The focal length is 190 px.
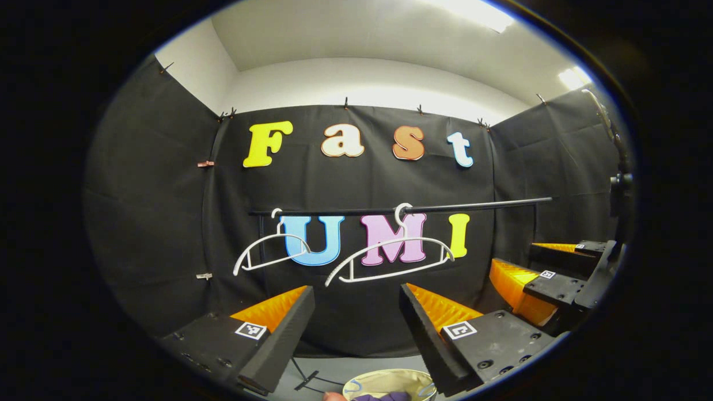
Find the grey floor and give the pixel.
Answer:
(357,368)

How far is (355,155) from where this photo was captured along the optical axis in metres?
1.000

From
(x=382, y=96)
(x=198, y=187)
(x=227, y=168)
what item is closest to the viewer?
(x=198, y=187)

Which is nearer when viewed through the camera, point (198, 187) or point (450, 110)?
point (198, 187)

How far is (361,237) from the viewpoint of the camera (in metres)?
0.934

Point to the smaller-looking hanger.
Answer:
(270,249)

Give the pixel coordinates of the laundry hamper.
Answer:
[386,379]

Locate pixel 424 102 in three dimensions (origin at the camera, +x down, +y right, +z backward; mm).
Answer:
(-864, 529, -1172)

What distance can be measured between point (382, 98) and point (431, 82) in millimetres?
623

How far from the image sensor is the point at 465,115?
1.187 metres

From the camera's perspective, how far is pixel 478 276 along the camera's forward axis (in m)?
0.946

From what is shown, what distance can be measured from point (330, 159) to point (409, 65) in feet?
4.855

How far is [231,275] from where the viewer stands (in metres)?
0.858

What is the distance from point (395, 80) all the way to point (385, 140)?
805 mm

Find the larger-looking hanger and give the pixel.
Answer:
(391, 258)

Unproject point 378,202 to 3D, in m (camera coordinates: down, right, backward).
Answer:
(0.014, 0.115, -0.971)

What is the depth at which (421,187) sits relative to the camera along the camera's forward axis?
992 mm

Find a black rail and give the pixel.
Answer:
(405, 210)

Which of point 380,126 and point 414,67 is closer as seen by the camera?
point 380,126

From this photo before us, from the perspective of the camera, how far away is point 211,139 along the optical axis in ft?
2.848

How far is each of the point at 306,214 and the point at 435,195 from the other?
29.19 inches

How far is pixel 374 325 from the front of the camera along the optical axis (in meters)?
0.873
